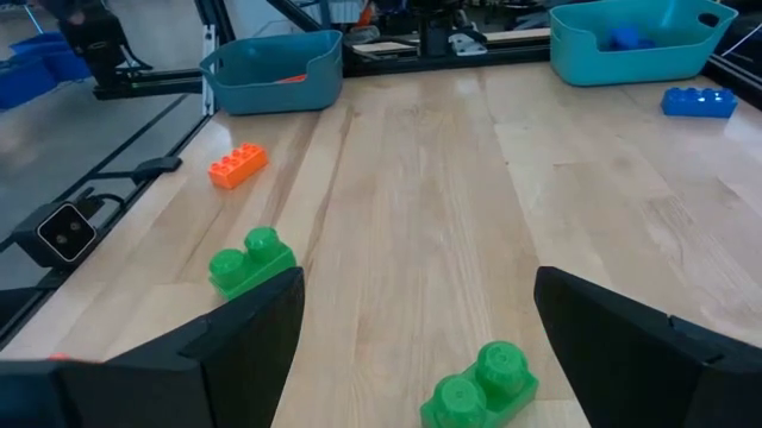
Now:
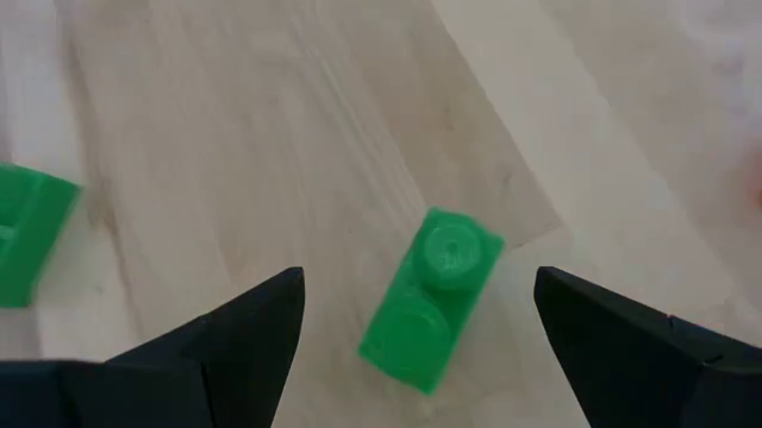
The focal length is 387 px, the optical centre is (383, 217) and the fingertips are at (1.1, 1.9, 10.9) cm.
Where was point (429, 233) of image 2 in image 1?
[490, 347]
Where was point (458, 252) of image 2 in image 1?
[505, 361]
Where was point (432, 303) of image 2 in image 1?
[479, 389]
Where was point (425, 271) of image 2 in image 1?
[481, 365]
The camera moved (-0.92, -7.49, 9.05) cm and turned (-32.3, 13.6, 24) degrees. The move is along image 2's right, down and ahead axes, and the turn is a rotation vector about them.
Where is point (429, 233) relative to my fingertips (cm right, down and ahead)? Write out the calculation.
Match in image 1: (490, 347)
Lens distortion: small
Without the rotation = (490, 347) rotated by (32.3, -13.6, -24) degrees = (392, 93)
Disparity in y = 93 − 233 = -140 px
Pixels from centre = 93 − 217 = -124 px
Depth = (focal length × move down − pixels from centre × move ahead) / disparity = (387 × (-7.49) − (-124) × 9.05) / (-140) = (-2898.63 − (-1122.2)) / (-140) = -1776.43 / (-140) = 12.7 cm
Right of the camera = (x − centre x) × depth / focal length = (429 − 383) × 12.7 / 387 = 1.5 cm
Down from the camera = (y − centre y) × depth / focal length = (233 − 217) × 12.7 / 387 = 0.5 cm
Offset = (right, down, depth) − fingertips = (1.5, 0.5, 12.7) − (1.1, 1.9, 10.9) = (0.4, -1.4, 1.8) cm
Between the fingers? no
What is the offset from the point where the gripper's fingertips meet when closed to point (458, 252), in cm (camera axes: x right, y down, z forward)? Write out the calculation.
Match in image 1: (505, 361)
Lens distortion: small
Without the rotation = (505, 361) rotated by (32.3, -13.6, -24) degrees = (408, 100)
Disparity in y = 100 − 252 = -152 px
Pixels from centre = 100 − 217 = -117 px
Depth = (focal length × move down − pixels from centre × move ahead) / disparity = (387 × (-7.49) − (-117) × 9.05) / (-152) = (-2898.63 − (-1058.85)) / (-152) = -1839.78 / (-152) = 12.1 cm
Right of the camera = (x − centre x) × depth / focal length = (458 − 383) × 12.1 / 387 = 2.3 cm
Down from the camera = (y − centre y) × depth / focal length = (252 − 217) × 12.1 / 387 = 1.1 cm
Offset = (right, down, depth) − fingertips = (2.3, 1.1, 12.1) − (1.1, 1.9, 10.9) = (1.2, -0.8, 1.2) cm
Between the fingers? maybe
